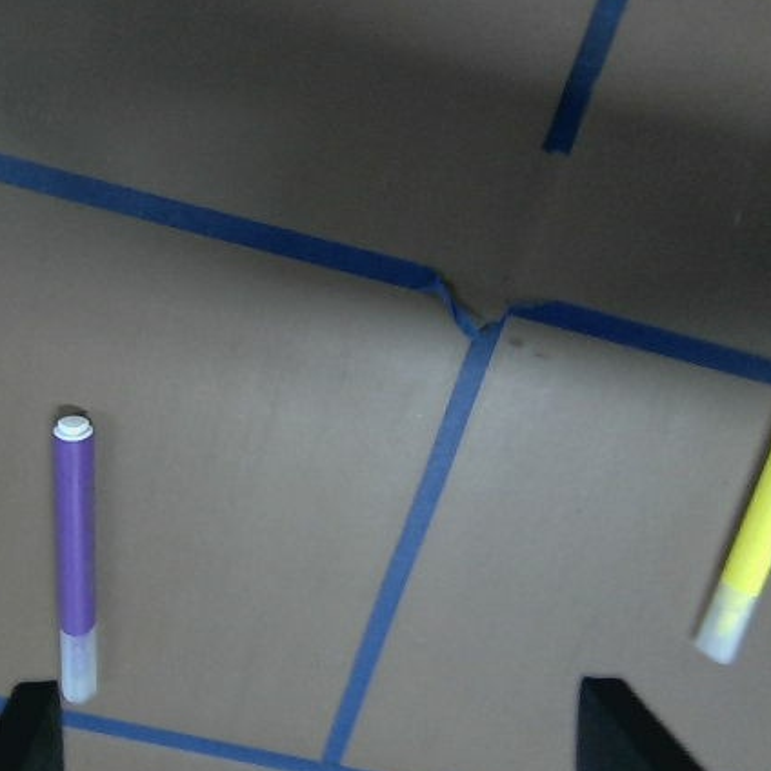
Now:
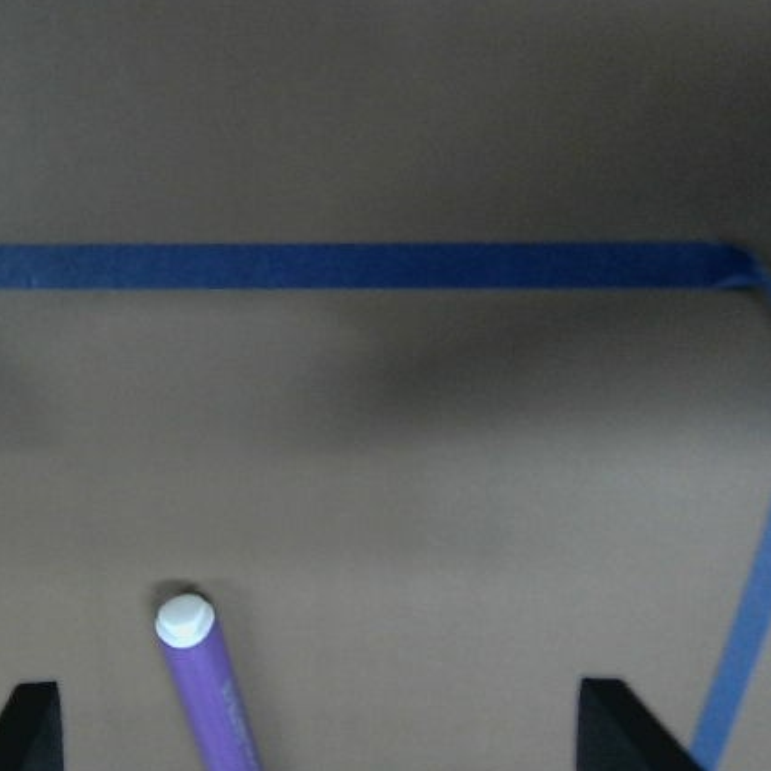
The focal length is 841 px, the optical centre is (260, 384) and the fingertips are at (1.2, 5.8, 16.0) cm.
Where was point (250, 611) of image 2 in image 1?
[115, 440]
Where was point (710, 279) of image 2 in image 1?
[415, 284]
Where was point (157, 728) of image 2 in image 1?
[30, 514]
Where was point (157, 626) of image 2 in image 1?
[54, 427]
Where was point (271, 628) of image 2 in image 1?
[126, 454]
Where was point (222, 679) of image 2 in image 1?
[86, 477]
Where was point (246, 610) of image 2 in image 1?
[112, 438]
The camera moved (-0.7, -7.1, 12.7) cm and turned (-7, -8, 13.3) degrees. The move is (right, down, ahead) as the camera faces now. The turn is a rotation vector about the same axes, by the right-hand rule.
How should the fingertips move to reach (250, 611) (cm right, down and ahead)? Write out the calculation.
In image 1: (115, 440)
Lens distortion: small
Corrected for the turn = (115, 440) rotated by (7, 8, -13.3) degrees = (238, 356)
Parallax in y = 356 − 611 = -255 px
Pixels from centre = 356 − 384 = -28 px
Depth = (focal length × move down − pixels from centre × move ahead) / parallax = (841 × (-7.1) − (-28) × 12.7) / (-255) = (-5971.1 − (-355.6)) / (-255) = -5615.5 / (-255) = 22.0 cm
Right of the camera = (x − centre x) × depth / focal length = (250 − 260) × 22.0 / 841 = -0.3 cm
Down from the camera = (y − centre y) × depth / focal length = (611 − 384) × 22.0 / 841 = 5.9 cm
From the fingertips = (right, down, depth) − fingertips = (-0.3, 5.9, 22.0) − (1.2, 5.8, 16.0) = (-1.5, 0.1, 6.0) cm
Is that point where the fingertips would close? no
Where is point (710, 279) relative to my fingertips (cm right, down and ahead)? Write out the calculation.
In image 1: (415, 284)
Lens distortion: small
Corrected for the turn = (415, 284) rotated by (7, 8, -13.3) degrees = (503, 124)
Parallax in x = 503 − 710 = -207 px
Pixels from centre = 503 − 260 = 243 px
Depth = (focal length × move right − pixels from centre × move ahead) / parallax = (841 × (-0.7) − 243 × 12.7) / (-207) = (-588.7 − 3086.1) / (-207) = -3674.8 / (-207) = 17.8 cm
Right of the camera = (x − centre x) × depth / focal length = (710 − 260) × 17.8 / 841 = 9.5 cm
Down from the camera = (y − centre y) × depth / focal length = (279 − 384) × 17.8 / 841 = -2.2 cm
From the fingertips = (right, down, depth) − fingertips = (9.5, -2.2, 17.8) − (1.2, 5.8, 16.0) = (8.3, -8.0, 1.8) cm
Is that point where the fingertips would close? no
